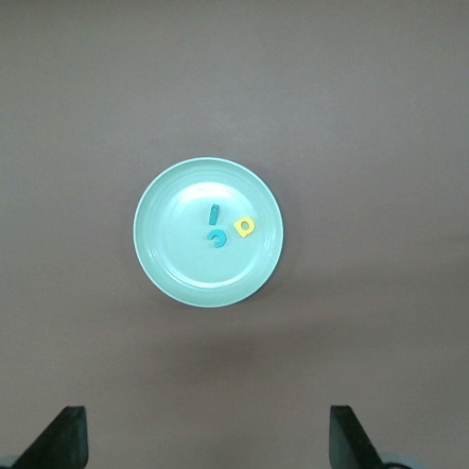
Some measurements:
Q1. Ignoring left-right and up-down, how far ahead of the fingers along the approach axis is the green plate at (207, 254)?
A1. Estimated 40.3 cm.

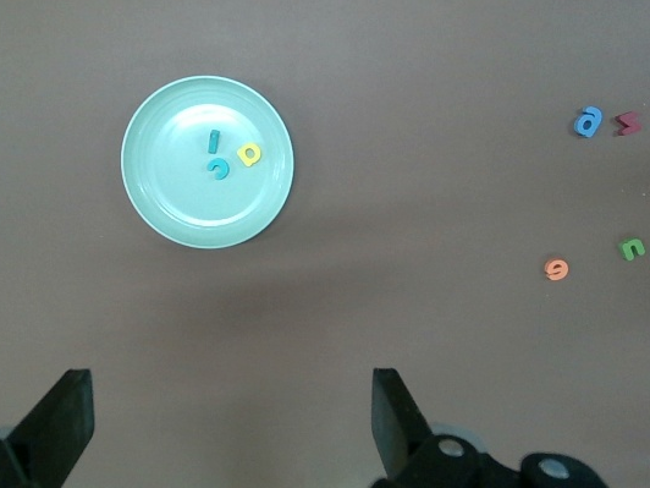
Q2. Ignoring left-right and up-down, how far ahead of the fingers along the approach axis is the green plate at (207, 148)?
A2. Estimated 40.2 cm.

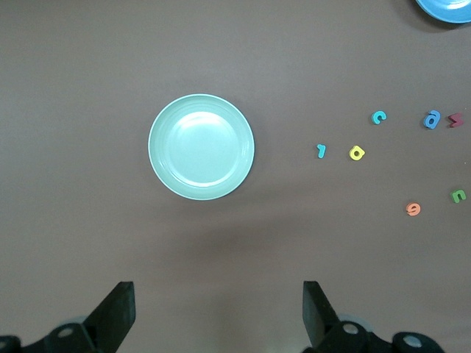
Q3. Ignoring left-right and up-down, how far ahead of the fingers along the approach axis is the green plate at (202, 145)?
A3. Estimated 39.4 cm.

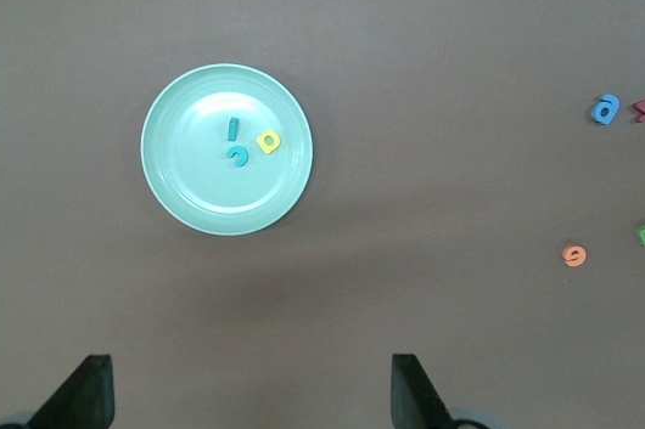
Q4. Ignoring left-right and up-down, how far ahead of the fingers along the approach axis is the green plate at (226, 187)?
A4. Estimated 40.5 cm.

